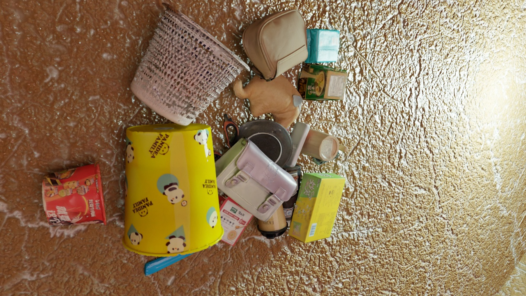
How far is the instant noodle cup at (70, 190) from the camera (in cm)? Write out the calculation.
Opposite edges: (42, 194), (103, 194)
Physical size across the line of sight ≈ 12.8 cm
Apparent size = 103 − 42 = 61 px
Focal length ≈ 380 px
Depth = focal length × physical size ÷ apparent size = 380 × 12.8 ÷ 61 = 79.7 cm
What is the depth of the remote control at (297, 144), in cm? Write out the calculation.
Opposite edges: (303, 122), (287, 165)
Physical size across the line of sight ≈ 13.7 cm
Apparent size = √((303 − 287)² + (165 − 122)²) = 46 px
Depth = focal length × physical size ÷ apparent size = 380 × 13.7 ÷ 46 = 113.2 cm
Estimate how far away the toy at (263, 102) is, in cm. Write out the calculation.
Opposite edges: (235, 95), (300, 95)
Physical size across the line of sight ≈ 17.4 cm
Apparent size = 300 − 235 = 65 px
Depth = focal length × physical size ÷ apparent size = 380 × 17.4 ÷ 65 = 101.7 cm
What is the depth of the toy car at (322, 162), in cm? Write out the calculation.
Opposite edges: (313, 161), (340, 154)
Physical size across the line of sight ≈ 9.1 cm
Apparent size = √((340 − 313)² + (161 − 154)²) = 28 px
Depth = focal length × physical size ÷ apparent size = 380 × 9.1 ÷ 28 = 123.5 cm
